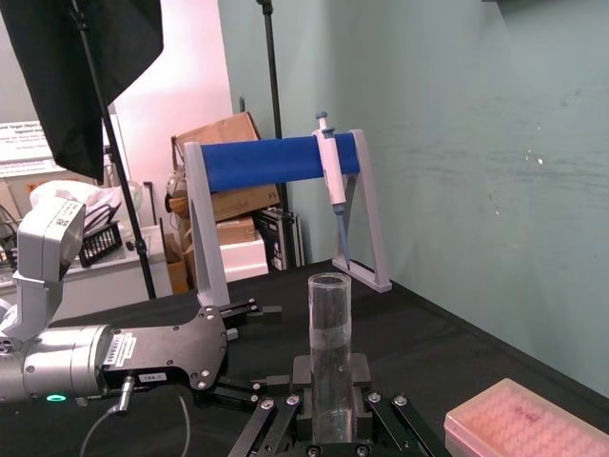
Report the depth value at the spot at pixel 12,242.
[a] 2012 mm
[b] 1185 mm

[b] 1185 mm

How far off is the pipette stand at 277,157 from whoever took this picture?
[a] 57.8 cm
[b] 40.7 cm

[a] 57.8 cm

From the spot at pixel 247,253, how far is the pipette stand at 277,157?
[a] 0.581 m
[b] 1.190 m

[b] 1.190 m

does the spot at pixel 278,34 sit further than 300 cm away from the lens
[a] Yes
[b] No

[b] No

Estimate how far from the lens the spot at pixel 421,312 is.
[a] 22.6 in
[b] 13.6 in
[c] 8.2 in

[a] 22.6 in

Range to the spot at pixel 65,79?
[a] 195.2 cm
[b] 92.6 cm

[b] 92.6 cm

